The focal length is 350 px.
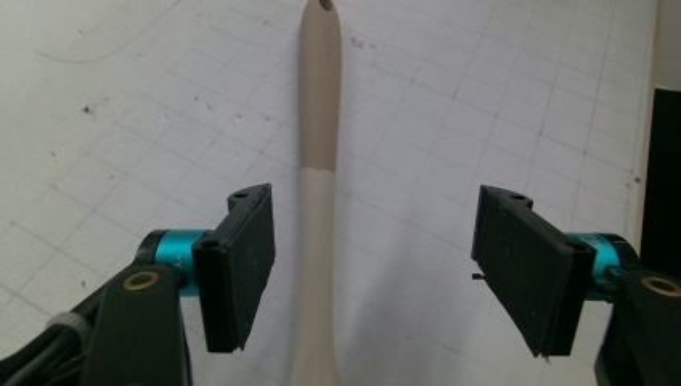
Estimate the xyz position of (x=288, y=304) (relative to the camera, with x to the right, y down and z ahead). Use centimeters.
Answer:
(-2.1, 4.4, 13.7)

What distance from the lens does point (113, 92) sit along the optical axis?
0.18 metres

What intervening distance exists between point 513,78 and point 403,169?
0.306ft

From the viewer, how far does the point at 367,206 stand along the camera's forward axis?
15.8 centimetres

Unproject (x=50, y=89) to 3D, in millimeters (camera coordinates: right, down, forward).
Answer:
(-149, -53, 177)

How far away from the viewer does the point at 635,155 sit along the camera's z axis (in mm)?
179

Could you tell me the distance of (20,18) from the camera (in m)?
0.20

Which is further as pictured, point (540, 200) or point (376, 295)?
point (540, 200)

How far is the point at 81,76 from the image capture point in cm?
18.2

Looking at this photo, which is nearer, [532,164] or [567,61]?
[532,164]

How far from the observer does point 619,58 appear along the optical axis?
0.21 meters

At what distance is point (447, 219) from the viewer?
6.18 inches

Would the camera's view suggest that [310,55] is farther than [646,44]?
No

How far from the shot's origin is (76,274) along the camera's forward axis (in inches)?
5.40

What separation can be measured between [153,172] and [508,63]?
20.1 centimetres

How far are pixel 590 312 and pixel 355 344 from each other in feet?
0.30

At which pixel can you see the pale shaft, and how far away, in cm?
(315, 266), 14.4 cm

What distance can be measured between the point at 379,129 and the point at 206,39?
0.11 metres
